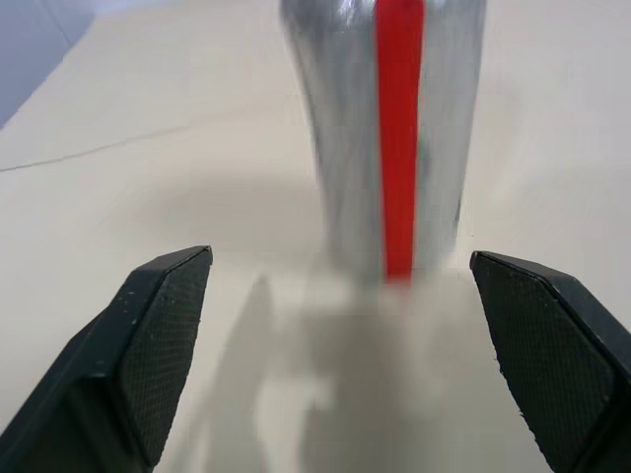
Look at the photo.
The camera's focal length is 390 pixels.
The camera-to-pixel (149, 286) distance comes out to 71 millimeters.
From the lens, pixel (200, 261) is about 94 millimeters away.
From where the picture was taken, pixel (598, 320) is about 64 millimeters away.
